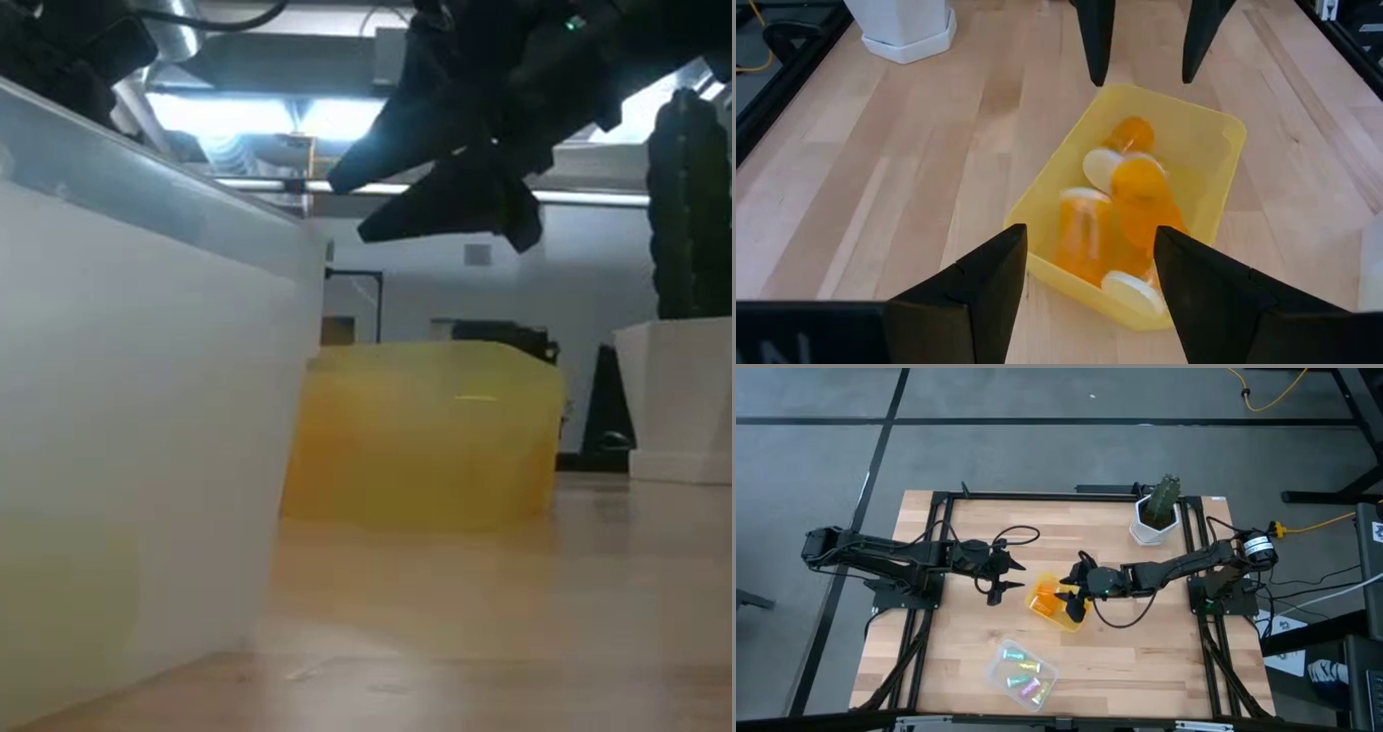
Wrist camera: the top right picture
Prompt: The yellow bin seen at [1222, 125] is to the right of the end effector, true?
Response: Yes.

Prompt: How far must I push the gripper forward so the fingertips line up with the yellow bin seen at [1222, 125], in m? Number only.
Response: 0.183

